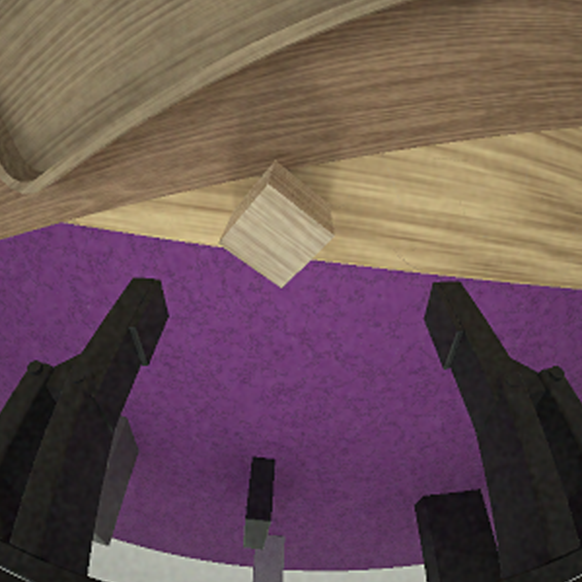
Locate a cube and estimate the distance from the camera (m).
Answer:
(279, 226), 0.154 m

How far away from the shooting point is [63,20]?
0.126m

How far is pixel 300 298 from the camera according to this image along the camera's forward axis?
107.8 centimetres

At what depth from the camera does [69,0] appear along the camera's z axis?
0.120 meters

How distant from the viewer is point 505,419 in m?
0.077

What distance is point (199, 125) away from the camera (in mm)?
163

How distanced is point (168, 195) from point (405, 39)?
14.5cm

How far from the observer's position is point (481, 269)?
207 mm

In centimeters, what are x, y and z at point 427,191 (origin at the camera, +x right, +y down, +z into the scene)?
(7.2, -5.1, 18.0)

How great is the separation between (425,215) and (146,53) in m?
0.167

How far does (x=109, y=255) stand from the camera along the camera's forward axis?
1.024 metres

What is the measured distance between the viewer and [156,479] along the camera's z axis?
1.925 m

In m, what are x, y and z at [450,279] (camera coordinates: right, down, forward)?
(0.471, -0.024, 1.025)
